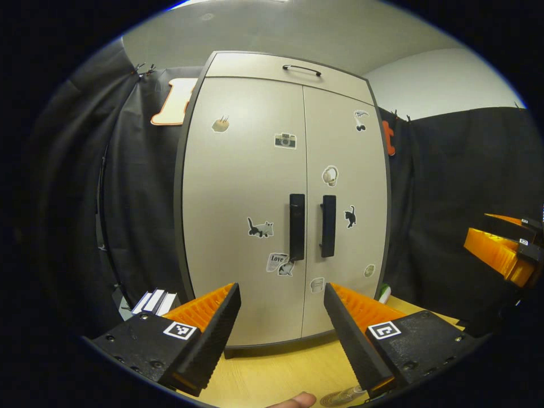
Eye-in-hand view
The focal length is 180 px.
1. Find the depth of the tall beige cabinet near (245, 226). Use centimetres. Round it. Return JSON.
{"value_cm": 34}
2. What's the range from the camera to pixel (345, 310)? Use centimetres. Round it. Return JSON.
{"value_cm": 9}
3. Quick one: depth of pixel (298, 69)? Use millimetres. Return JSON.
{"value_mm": 365}
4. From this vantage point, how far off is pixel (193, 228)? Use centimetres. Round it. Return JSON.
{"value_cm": 32}
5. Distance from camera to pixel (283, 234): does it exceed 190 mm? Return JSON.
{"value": true}
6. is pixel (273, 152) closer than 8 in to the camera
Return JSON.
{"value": false}
